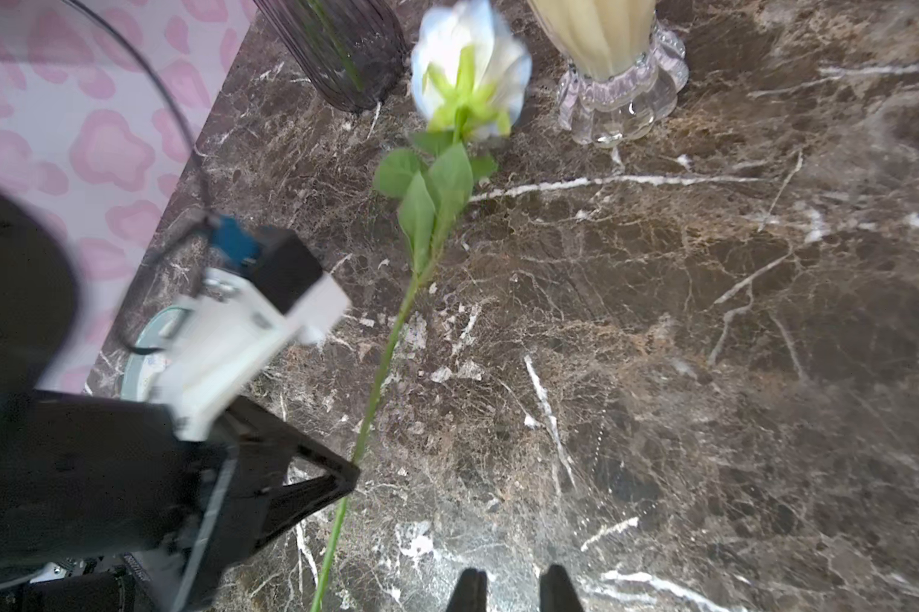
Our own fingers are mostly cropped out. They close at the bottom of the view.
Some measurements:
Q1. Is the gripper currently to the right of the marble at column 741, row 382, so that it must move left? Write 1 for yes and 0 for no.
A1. 0

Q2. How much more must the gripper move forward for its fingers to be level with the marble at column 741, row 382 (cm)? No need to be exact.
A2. 14 cm

